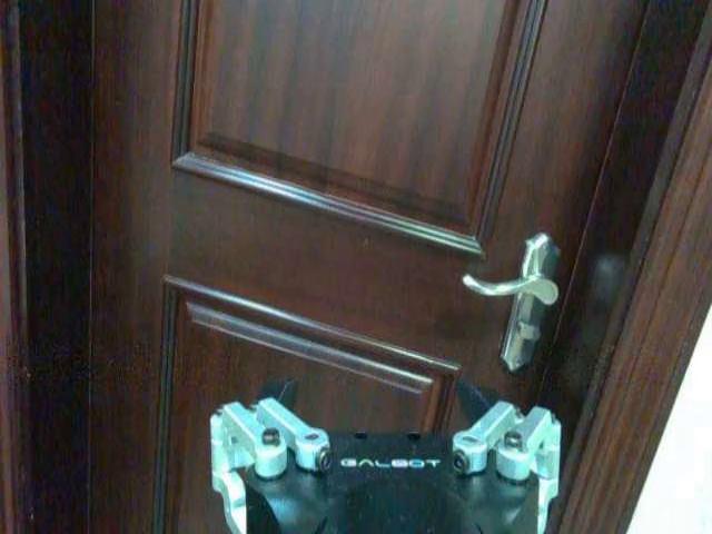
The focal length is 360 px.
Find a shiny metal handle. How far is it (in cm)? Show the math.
Location: (537, 286)
Edges: (463, 278), (557, 292)
Apparent span = √((557 - 463)² + (292 - 278)²) = 95 px
Physical span ≈ 11.4 cm
Distance = focal length · physical span / apparent span = 360 · 11.4 / 95 = 43.2 cm
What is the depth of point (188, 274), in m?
0.52
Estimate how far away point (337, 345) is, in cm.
52.2
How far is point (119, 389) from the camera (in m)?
0.56
